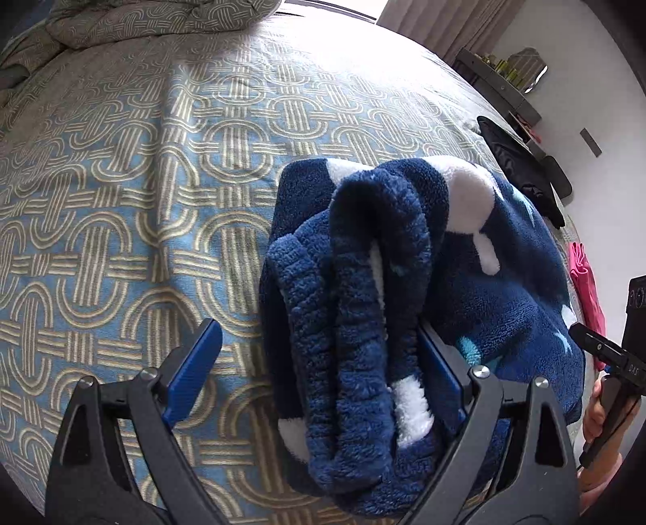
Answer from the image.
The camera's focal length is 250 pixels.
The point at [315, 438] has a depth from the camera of 7.3 centimeters.
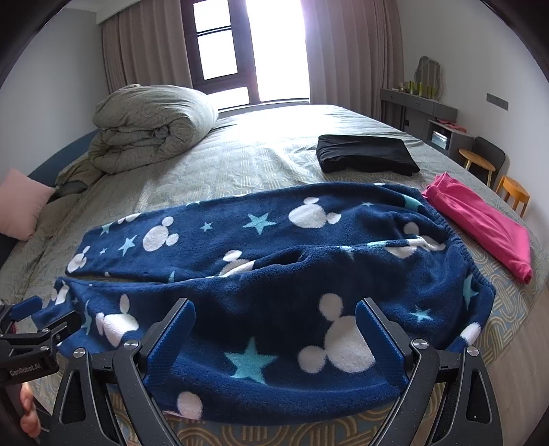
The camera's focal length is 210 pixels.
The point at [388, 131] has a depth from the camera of 76.1 centimeters.
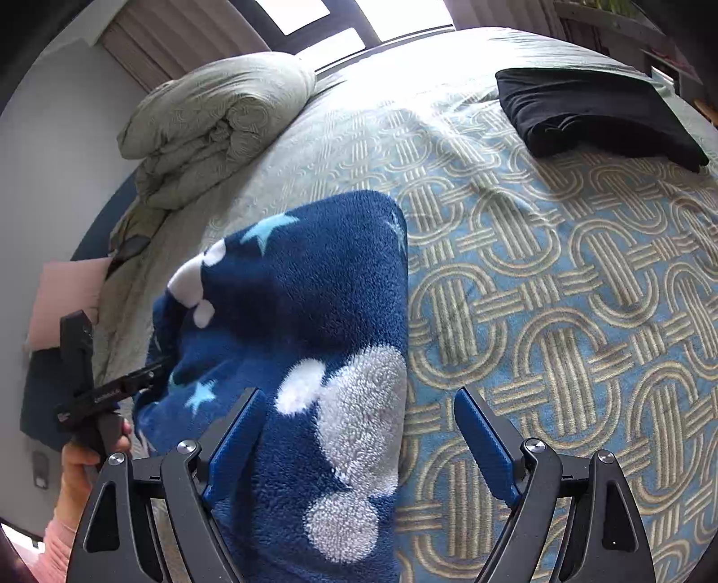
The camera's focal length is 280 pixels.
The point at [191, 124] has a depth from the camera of 50.3 centimeters.
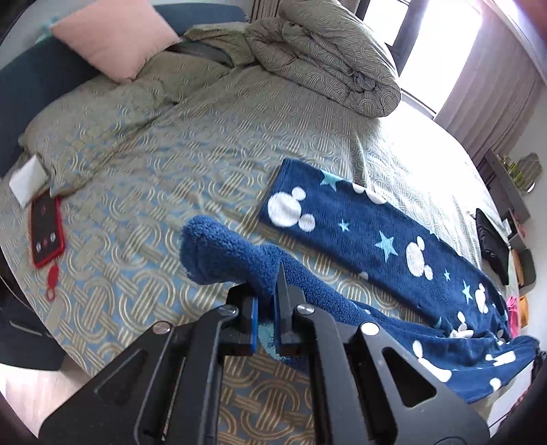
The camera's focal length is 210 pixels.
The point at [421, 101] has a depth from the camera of 164.2 centimeters.
